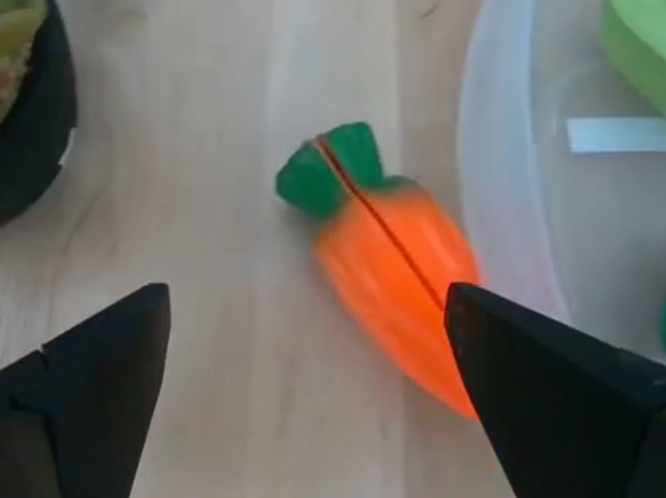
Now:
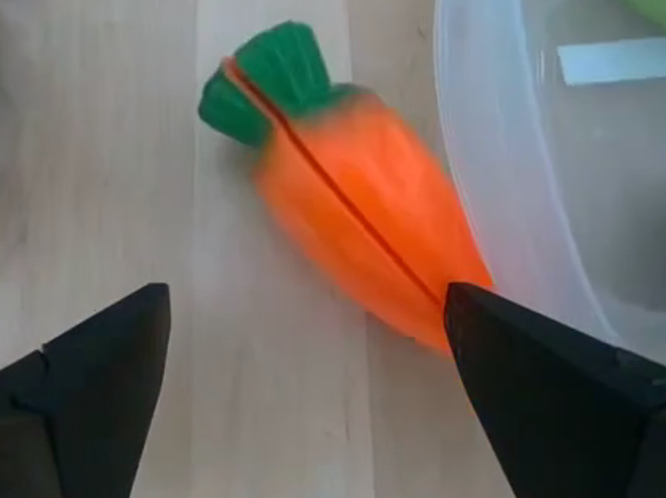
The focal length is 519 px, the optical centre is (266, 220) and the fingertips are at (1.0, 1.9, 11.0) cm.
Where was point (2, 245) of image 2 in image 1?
[95, 255]
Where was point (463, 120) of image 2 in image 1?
[483, 176]
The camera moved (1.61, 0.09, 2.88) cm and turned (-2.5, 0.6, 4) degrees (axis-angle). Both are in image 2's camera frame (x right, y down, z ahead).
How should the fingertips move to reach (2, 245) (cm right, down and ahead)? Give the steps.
In image 1: (95, 255)
Lens distortion: small
Corrected for the turn = (95, 255) rotated by (2.5, -0.6, -4) degrees = (91, 244)
Shift in x = 91 - 2 = 89 px
Pixels from centre = 91 - 266 = -175 px
Depth = (focal length × move right - pixels from centre × move ahead) / shift = (519 × 1.61 - (-175) × 2.88) / 89 = (835.59 - (-504)) / 89 = 1339.59 / 89 = 15.1 cm
Right of the camera = (x - centre x) × depth / focal length = (2 - 266) × 15.1 / 519 = -7.7 cm
Down from the camera = (y - centre y) × depth / focal length = (245 - 220) × 15.1 / 519 = 0.7 cm
Offset = (right, down, depth) - fingertips = (-7.7, 0.7, 15.1) - (1.0, 1.9, 11.0) = (-8.7, -1.2, 4.1) cm
If I closed now, would that point be between the fingertips? no
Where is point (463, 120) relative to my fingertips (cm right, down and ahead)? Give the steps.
In image 1: (483, 176)
Lens distortion: small
Corrected for the turn = (483, 176) rotated by (2.5, -0.6, -4) degrees = (473, 138)
Shift in y = 138 - 120 = 18 px
Pixels from centre = 138 - 220 = -82 px
Depth = (focal length × move down - pixels from centre × move ahead) / shift = (519 × 0.09 - (-82) × 2.88) / 18 = (46.71 - (-236.16)) / 18 = 282.87 / 18 = 15.7 cm
Right of the camera = (x - centre x) × depth / focal length = (463 - 266) × 15.7 / 519 = 6.0 cm
Down from the camera = (y - centre y) × depth / focal length = (120 - 220) × 15.7 / 519 = -3.0 cm
Offset = (right, down, depth) - fingertips = (6.0, -3.0, 15.7) - (1.0, 1.9, 11.0) = (5.0, -4.9, 4.7) cm
If I closed now, would that point be between the fingertips? no
